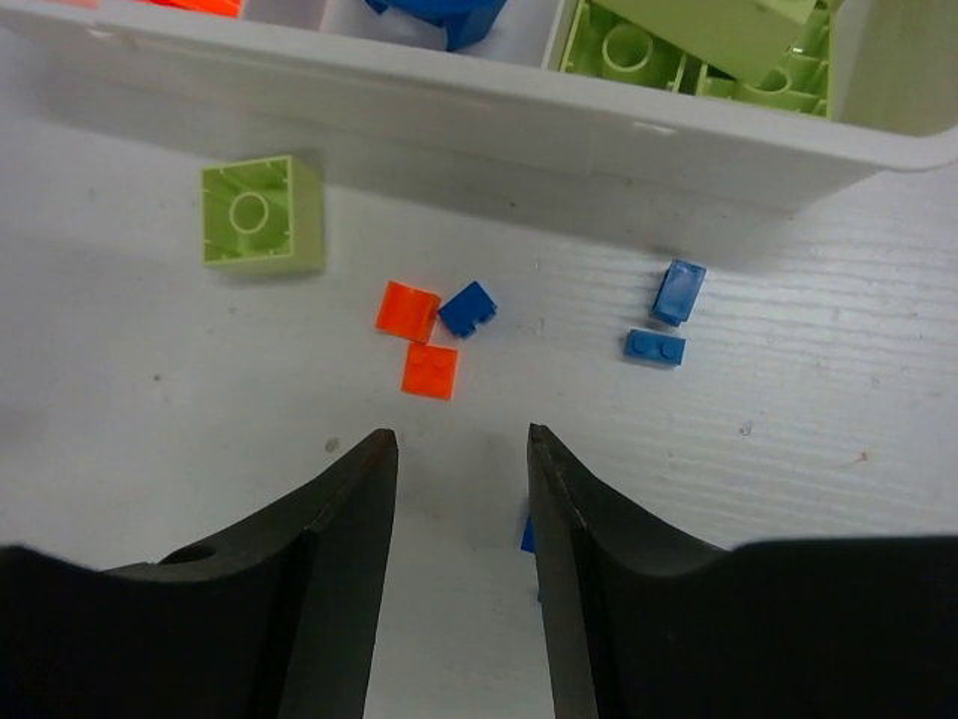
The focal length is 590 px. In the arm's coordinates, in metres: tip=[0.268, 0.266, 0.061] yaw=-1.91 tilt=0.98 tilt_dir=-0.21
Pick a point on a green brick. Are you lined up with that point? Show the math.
Green brick: at (261, 202)
Spot straight below the gripper: (488, 435)
Error right in the picture ≈ -0.065 m
Error up in the picture ≈ 0.072 m
Picture right, in the arm's axes = (cos(yaw), sin(yaw)) = (cos(-1.91), sin(-1.91)) = (-0.333, -0.943)
Picture up, in the arm's axes = (-sin(yaw), cos(yaw)) = (0.943, -0.333)
Move = error right × picture right + error up × picture up = -0.065 × (-0.333, -0.943) + 0.072 × (0.943, -0.333) = (0.090, 0.037) m
Goal = tip + move = (0.268, 0.266) + (0.090, 0.037) = (0.358, 0.303) m
Length of the move = √(0.090² + 0.037²) = 0.097 m
Lined up (within 0.02 m)? 0.097 ≥ 0.02, so no
